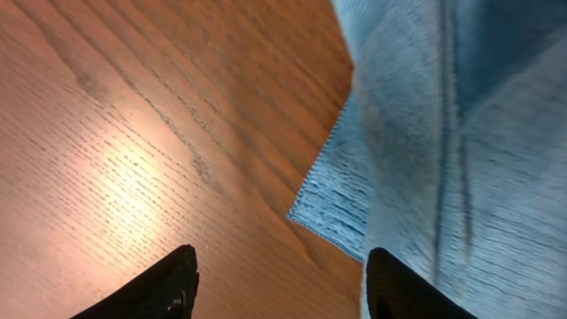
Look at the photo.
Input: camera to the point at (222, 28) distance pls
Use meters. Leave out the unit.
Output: 0.167
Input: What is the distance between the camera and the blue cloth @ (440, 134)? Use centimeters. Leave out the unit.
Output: 17.7
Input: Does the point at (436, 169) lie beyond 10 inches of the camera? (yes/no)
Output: No.
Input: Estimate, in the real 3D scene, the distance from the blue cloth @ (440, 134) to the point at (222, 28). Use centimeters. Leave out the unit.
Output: 14.1
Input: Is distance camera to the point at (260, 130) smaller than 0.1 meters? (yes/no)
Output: No.
